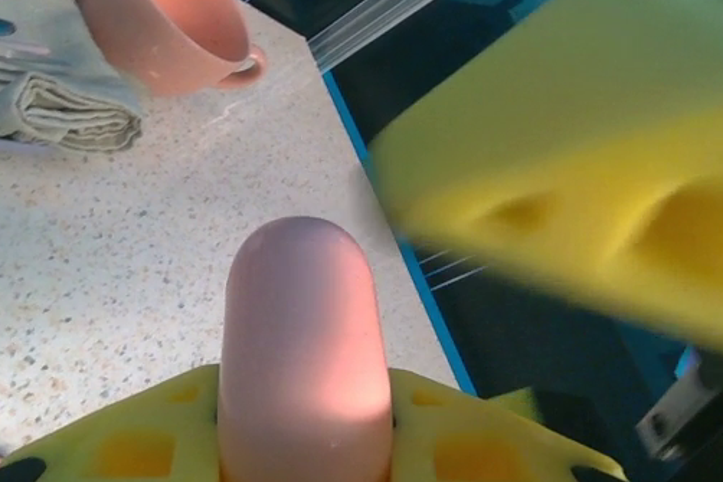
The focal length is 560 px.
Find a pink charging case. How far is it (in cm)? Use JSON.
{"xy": [306, 370], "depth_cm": 6.0}
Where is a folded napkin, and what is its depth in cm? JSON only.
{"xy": [25, 104], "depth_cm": 25.4}
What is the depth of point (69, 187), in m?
0.306
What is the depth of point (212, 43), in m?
0.406
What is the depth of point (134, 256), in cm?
32.1
